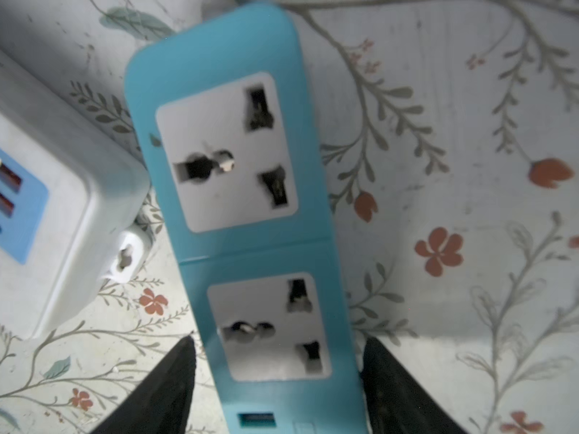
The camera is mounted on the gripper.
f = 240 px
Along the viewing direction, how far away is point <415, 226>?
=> 92 millimetres
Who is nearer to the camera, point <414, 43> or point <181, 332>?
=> point <414, 43>
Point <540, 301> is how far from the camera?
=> 92 millimetres
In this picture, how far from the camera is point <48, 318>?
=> 92 millimetres
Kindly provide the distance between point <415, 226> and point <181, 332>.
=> 116 millimetres
